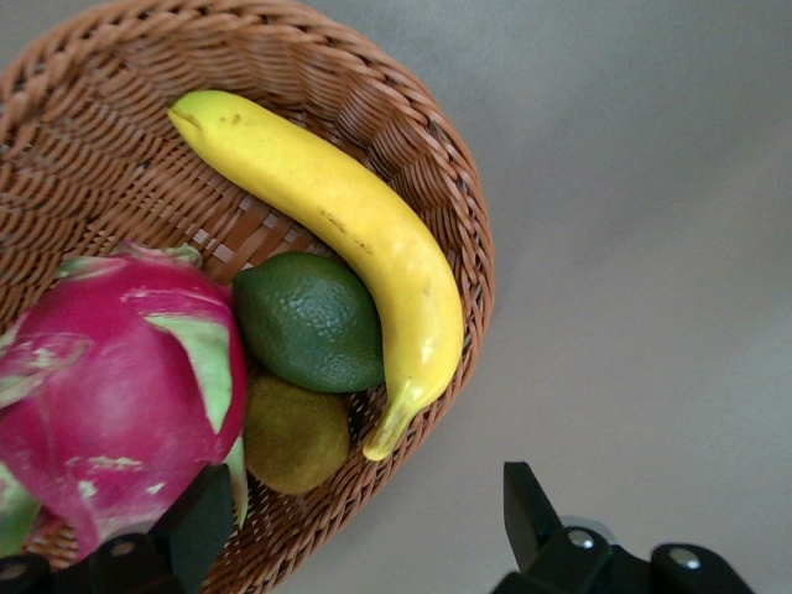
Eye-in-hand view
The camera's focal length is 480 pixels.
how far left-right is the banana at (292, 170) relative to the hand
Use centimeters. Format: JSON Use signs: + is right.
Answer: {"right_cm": -3.6}
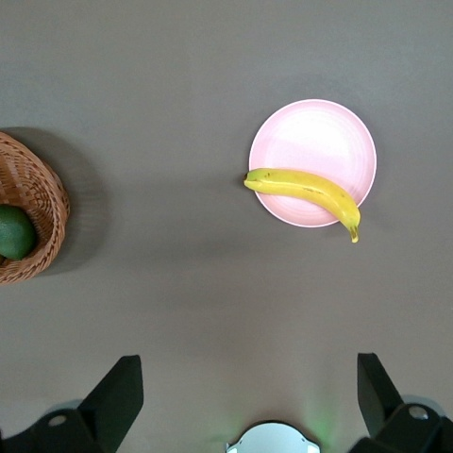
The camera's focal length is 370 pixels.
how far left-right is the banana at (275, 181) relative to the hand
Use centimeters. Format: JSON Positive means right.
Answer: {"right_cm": 1.6}
